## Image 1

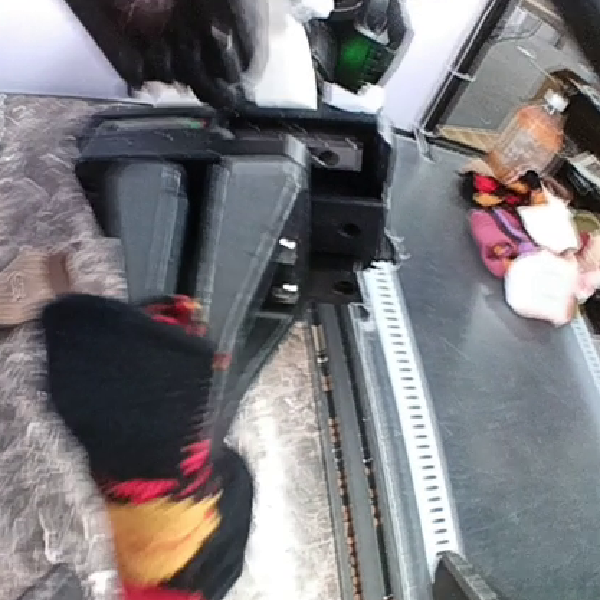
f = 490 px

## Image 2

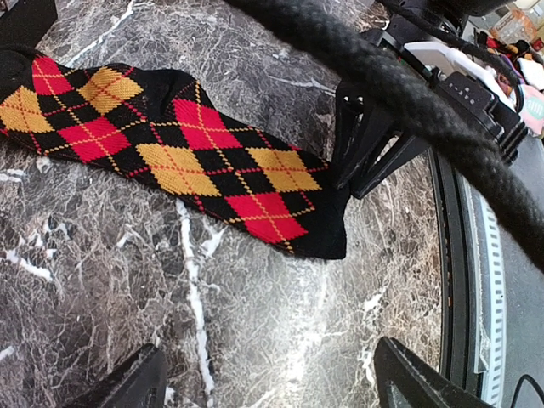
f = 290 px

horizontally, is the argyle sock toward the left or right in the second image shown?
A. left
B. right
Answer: A.
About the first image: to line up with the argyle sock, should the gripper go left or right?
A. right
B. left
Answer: B.
